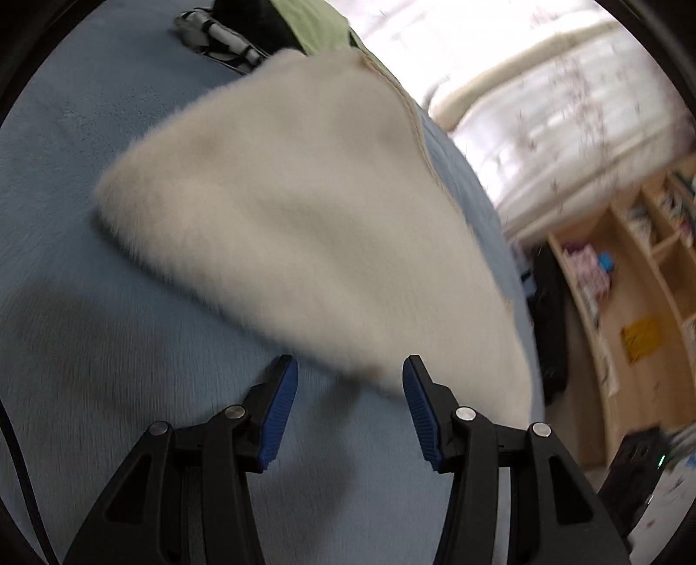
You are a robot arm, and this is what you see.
How far is the spot at pixel column 257, row 188 from where the picture was taken? In meters, please. -> 0.118 meters
How far is the spot at pixel column 511, row 447 from where the picture was taken? In meters, please. -> 0.062 meters
How far is the spot at pixel column 484, row 434 from where the picture was taken? In meters, please. -> 0.063 meters
How far is the spot at pixel column 337, row 182 from where the picture was taken? In meters, please. -> 0.162 meters
How far is the spot at pixel column 366, row 385 from where the picture was taken? In meters, please. -> 0.135 meters
How far is the spot at pixel column 357, row 343 from where the picture was taken? In meters, please. -> 0.132 meters
How far is the spot at pixel column 418, row 416 from where the picture was taken? In meters, please. -> 0.090 meters
